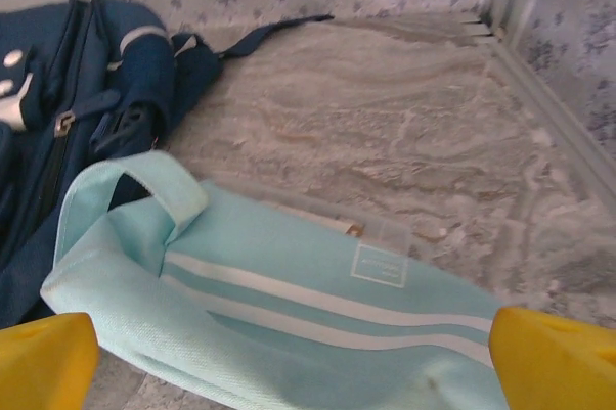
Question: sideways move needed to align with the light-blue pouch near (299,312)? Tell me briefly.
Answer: 0.003 m to the right, more or less.

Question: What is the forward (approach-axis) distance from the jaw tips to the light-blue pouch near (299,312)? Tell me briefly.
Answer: Still 0.054 m.

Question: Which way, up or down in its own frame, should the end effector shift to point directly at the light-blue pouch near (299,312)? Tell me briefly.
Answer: Move the gripper down.

